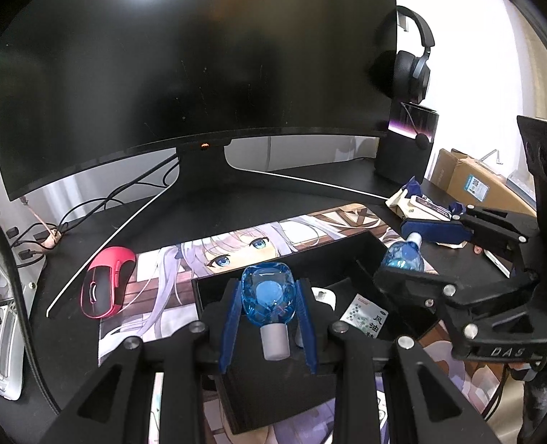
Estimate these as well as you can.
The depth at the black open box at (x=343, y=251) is 209 mm.
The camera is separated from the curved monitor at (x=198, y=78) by 188 mm.
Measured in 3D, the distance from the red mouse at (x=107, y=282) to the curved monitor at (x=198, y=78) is 243 mm.
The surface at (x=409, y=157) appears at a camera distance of 408 mm.
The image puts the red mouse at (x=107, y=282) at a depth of 188 mm.
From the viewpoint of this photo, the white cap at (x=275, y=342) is 102 mm away.
